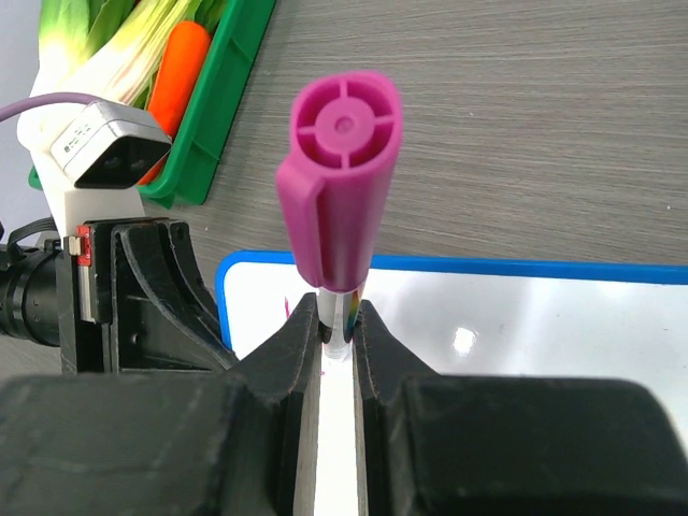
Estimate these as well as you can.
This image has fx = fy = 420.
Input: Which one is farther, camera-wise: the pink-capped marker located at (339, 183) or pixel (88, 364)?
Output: Pixel (88, 364) is the more distant one.
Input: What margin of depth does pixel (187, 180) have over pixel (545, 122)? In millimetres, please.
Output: It's 97 mm farther away.
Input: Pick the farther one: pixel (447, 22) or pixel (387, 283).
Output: That would be pixel (447, 22).
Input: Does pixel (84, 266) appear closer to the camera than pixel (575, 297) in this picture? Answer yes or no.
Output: No
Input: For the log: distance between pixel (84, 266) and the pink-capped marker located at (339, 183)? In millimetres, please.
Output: roughly 204 mm
